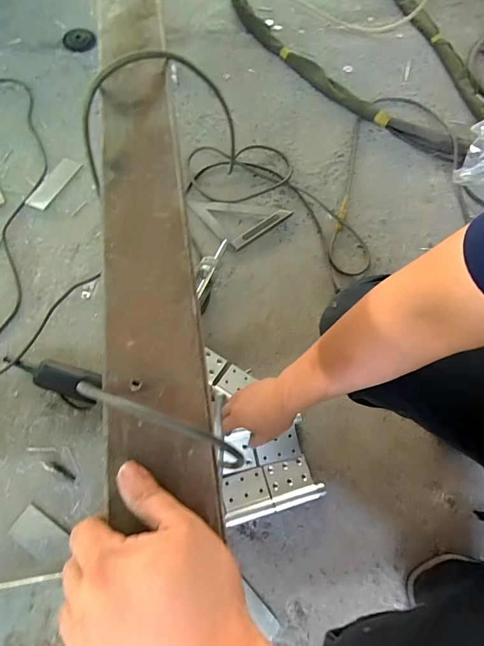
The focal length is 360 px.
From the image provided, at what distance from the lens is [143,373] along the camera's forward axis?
0.930ft

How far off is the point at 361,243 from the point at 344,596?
700 millimetres

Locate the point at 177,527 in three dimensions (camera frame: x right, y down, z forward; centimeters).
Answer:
(-3.9, 12.2, 21.8)

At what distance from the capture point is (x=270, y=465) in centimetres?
65.4

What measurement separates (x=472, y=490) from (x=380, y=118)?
0.954 m

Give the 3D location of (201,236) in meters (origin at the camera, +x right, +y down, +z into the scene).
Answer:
(-0.090, -0.193, 0.814)

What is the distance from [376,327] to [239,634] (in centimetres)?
26.3

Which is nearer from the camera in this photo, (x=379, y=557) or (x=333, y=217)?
(x=379, y=557)

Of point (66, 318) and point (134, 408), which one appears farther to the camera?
point (66, 318)

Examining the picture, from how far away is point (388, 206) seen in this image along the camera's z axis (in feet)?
3.037

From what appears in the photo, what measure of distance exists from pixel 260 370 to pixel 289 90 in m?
0.841

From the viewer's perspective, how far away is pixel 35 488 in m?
0.624

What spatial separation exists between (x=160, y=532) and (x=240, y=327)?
561mm

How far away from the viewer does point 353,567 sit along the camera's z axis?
24.08 inches

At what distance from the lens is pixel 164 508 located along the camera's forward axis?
228 mm

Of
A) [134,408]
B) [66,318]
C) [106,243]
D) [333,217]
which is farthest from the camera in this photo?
[333,217]

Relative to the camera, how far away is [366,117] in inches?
40.62

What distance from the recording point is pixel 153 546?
209mm

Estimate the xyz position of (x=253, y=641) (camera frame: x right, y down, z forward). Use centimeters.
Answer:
(0.6, 16.8, 19.2)

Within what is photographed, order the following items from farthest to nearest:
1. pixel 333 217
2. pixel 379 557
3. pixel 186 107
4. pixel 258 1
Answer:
pixel 258 1 → pixel 186 107 → pixel 333 217 → pixel 379 557

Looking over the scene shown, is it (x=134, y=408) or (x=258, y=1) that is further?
(x=258, y=1)

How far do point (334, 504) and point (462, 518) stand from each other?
0.222m

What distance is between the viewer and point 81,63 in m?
1.028
